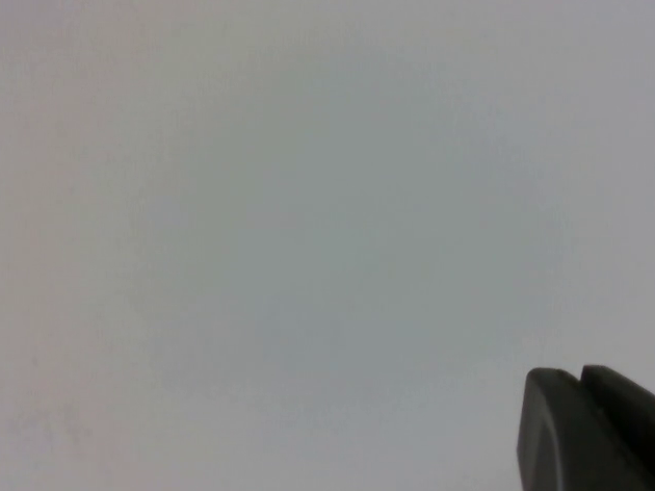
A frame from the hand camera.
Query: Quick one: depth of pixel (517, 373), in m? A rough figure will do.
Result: 0.54
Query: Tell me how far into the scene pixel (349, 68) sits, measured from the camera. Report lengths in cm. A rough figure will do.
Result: 51
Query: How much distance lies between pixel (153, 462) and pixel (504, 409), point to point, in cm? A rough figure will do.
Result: 32
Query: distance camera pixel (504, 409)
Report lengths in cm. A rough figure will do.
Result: 55
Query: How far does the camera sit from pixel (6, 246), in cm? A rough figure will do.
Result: 57
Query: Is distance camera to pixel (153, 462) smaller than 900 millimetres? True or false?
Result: true
